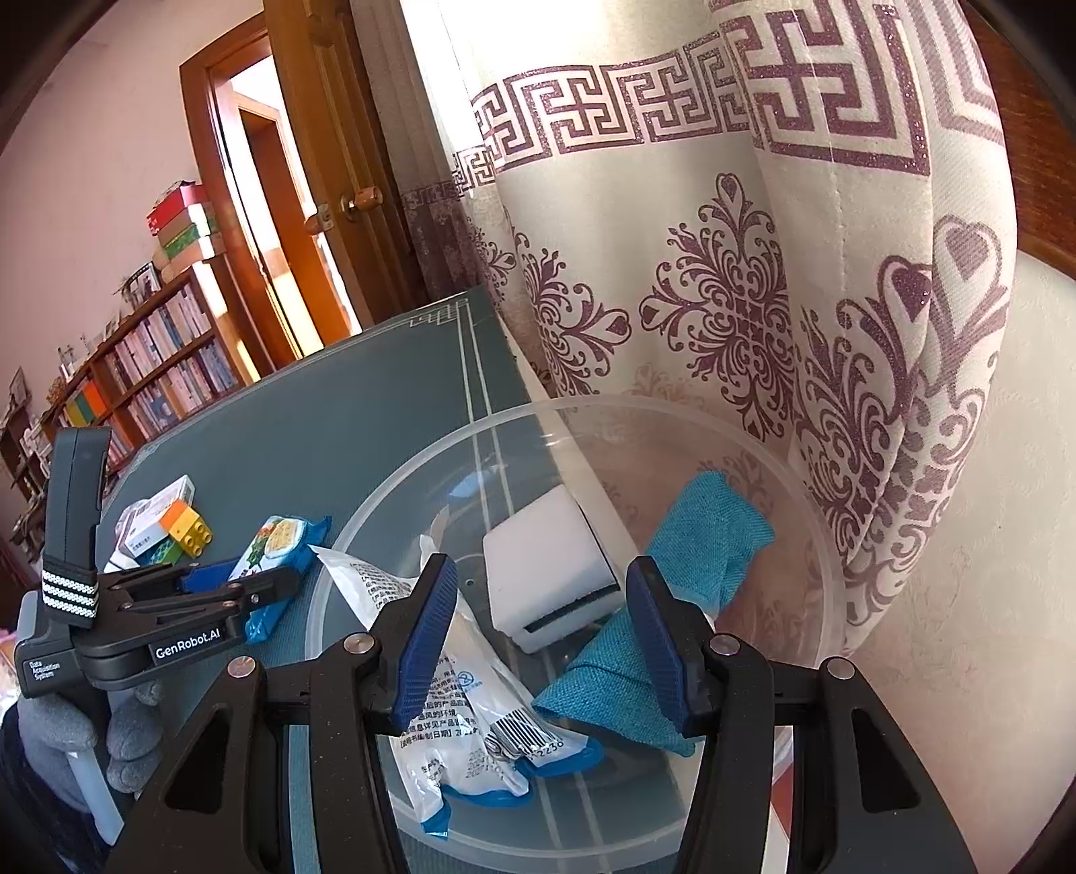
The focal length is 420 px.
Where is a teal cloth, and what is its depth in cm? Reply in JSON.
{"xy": [704, 544], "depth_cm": 13.7}
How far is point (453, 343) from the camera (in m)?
0.43
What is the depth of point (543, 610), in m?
0.13
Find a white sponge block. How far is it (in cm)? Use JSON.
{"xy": [551, 581], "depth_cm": 13.6}
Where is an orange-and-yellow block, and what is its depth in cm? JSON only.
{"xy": [185, 526], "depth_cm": 25.0}
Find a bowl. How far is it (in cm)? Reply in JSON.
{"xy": [625, 456], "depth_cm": 23.3}
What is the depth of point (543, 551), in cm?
14.6
